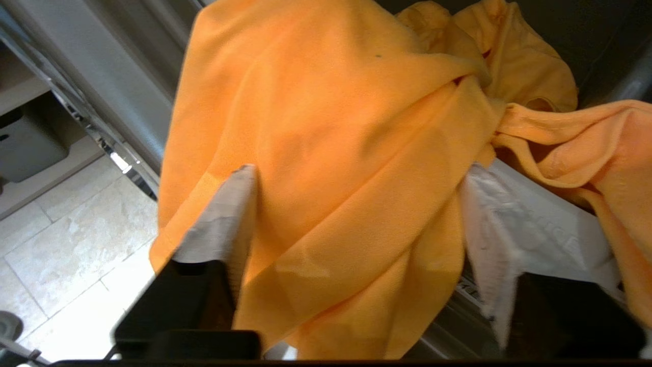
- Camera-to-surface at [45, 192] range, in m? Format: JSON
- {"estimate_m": 1.43}
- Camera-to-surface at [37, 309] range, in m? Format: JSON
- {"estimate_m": 1.26}
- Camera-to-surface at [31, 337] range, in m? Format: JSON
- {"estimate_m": 1.23}
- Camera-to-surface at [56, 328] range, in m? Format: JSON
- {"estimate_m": 1.24}
